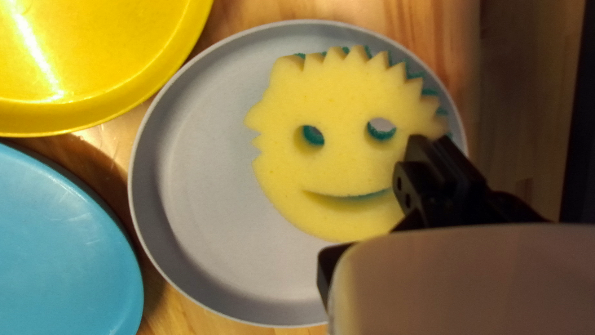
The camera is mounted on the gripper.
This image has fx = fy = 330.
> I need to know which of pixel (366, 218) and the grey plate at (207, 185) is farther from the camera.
The grey plate at (207, 185) lies farther out.
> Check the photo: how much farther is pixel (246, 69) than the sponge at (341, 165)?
by 64 mm
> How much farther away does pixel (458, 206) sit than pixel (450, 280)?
Roughly 50 mm.
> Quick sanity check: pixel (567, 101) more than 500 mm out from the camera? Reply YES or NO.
NO
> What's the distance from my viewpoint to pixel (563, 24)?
Its depth is about 247 mm.
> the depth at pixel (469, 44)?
243 mm or so.
